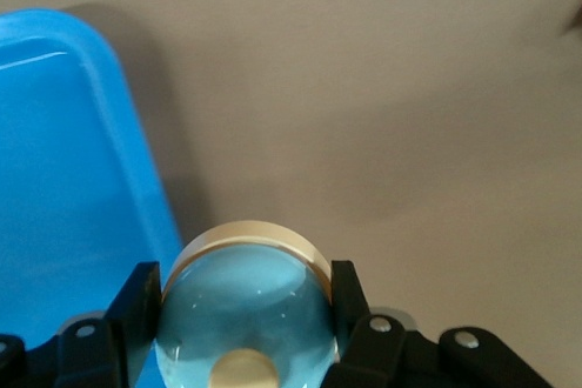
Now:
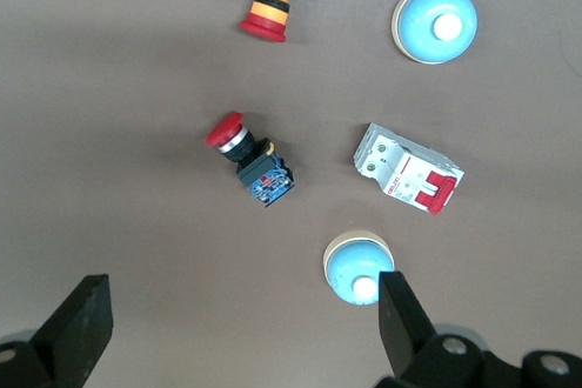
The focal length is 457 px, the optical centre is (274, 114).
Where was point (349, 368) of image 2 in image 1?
out of view
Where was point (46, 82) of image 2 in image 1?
[335, 27]
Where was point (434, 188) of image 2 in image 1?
out of view
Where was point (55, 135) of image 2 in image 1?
[360, 102]
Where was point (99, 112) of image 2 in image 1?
[417, 46]
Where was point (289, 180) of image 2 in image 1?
out of view
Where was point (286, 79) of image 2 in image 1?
out of view
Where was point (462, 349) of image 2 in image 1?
on the gripper
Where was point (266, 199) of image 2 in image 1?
out of view
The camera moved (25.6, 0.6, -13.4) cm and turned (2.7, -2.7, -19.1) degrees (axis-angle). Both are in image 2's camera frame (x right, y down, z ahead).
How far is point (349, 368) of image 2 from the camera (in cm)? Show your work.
In image 1: out of view, so can't triangulate
Depth by eye ≈ 45.9 cm
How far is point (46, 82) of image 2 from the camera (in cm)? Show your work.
In image 1: (335, 27)
Lens distortion: small
Without the rotation = (335, 27) rotated by (-2.7, 2.7, 19.1) degrees = (378, 76)
Disparity in x = 378 − 46 = 332 px
Pixels from centre = 378 − 274 = 104 px
Depth = (focal length × move right − pixels from centre × move ahead) / disparity = (457 × 25.6 − 104 × (-13.4)) / 332 = (11699.2 − (-1393.6)) / 332 = 13092.8 / 332 = 39.4 cm
